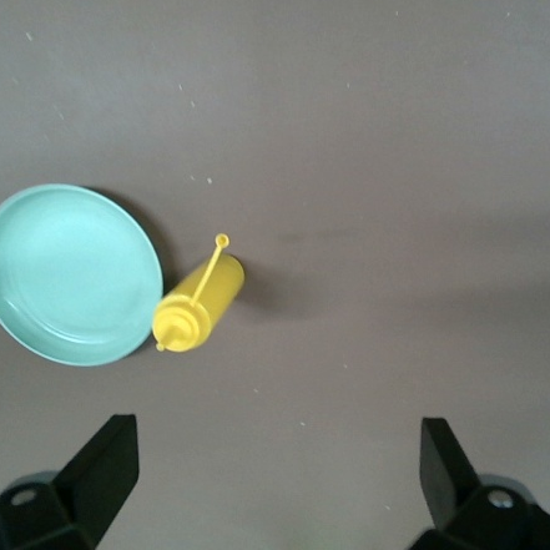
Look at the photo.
**Question:** Should the jaws be shifted right to match up with the plate at <67, 266>? (yes/no)
**Answer:** no

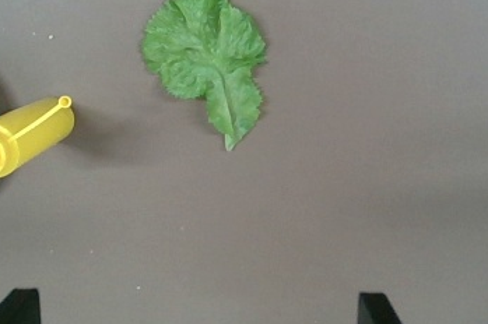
**Question:** Should the jaws be shifted right to match up with the lettuce leaf? (yes/no)
**Answer:** no

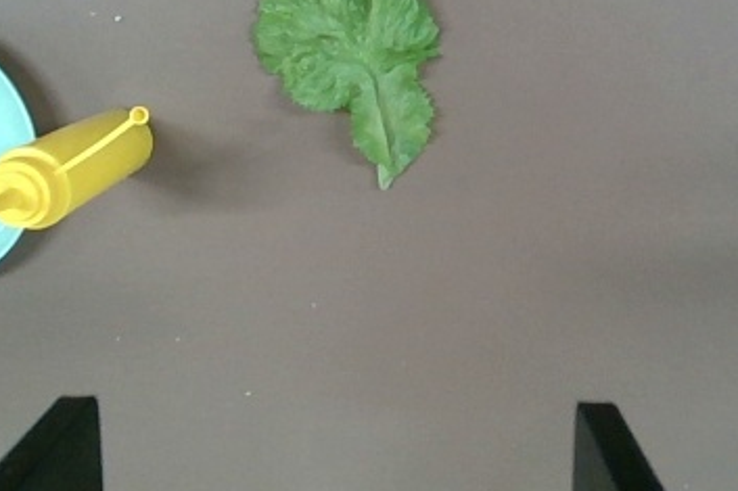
**Question:** Should the jaws be shifted right to match up with the lettuce leaf? (yes/no)
**Answer:** no

